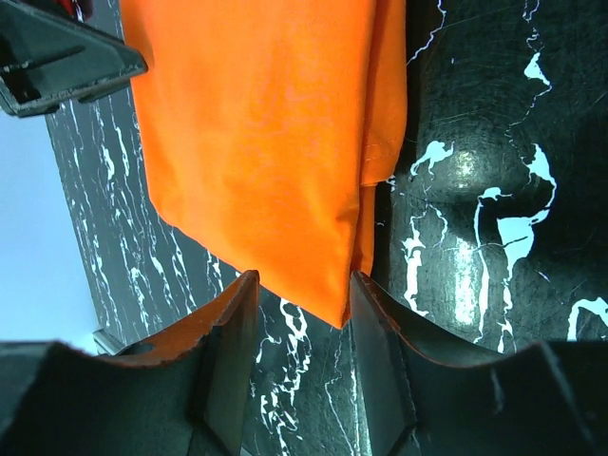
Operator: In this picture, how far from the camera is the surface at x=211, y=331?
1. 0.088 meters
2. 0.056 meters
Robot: 1
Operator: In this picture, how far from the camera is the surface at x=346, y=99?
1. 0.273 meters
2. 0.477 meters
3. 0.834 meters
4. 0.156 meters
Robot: 4
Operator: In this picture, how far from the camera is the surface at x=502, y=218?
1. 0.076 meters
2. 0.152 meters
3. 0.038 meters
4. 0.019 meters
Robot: 2
